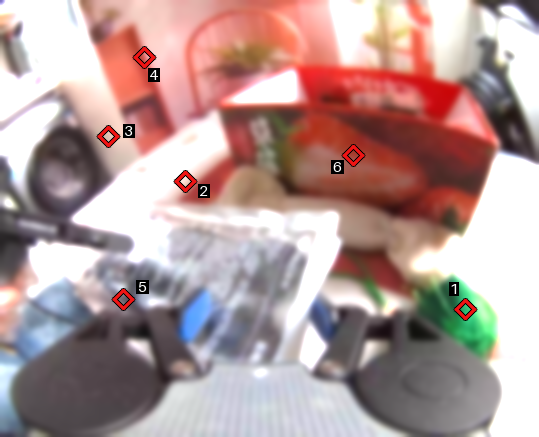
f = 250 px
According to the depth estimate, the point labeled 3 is 122.2 centimeters from the camera.
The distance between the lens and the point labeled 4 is 68.5 centimeters.
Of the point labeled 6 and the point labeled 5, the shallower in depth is the point labeled 5.
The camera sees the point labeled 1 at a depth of 13.0 centimeters.
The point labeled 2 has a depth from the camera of 42.7 centimeters.
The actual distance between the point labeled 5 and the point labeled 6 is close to 24.5 centimeters.
